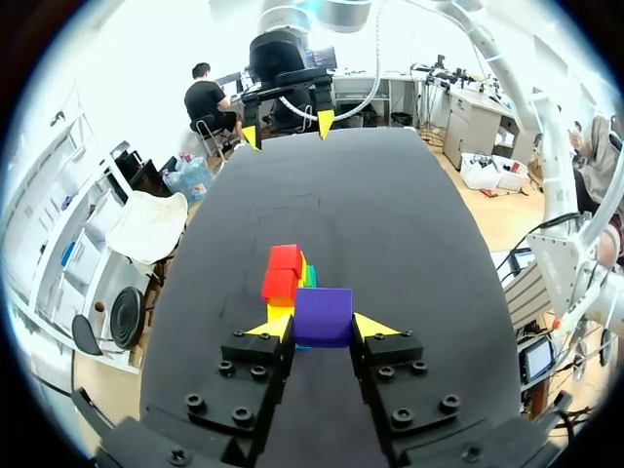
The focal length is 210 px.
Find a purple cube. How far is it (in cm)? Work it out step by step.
Pixel: (322, 314)
Edge pixels: (293, 317), (352, 317)
Size in pixels = 352 − 293 = 59 px
Actual size ≈ 3.1 cm
Distance = focal length × actual size ÷ size in pixels = 210 × 3.1 ÷ 59 = 11.0 cm
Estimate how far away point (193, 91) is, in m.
1.398
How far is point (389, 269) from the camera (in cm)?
31.9
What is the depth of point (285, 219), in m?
0.420
